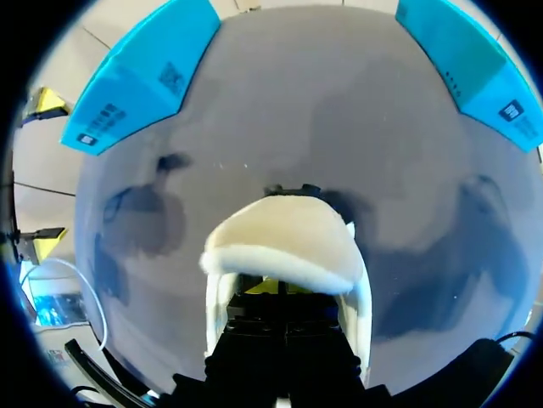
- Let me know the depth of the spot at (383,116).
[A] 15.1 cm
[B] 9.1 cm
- A
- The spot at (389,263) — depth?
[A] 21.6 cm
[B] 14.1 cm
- B
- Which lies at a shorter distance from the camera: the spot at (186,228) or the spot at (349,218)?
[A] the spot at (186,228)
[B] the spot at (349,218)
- B
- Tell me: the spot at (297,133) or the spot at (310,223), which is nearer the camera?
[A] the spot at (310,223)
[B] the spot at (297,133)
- A
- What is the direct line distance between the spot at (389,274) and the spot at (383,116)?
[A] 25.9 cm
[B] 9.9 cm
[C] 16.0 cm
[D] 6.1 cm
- C
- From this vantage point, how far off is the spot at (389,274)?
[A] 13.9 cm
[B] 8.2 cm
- A
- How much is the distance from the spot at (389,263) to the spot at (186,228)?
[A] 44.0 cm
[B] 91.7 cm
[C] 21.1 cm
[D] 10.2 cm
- C
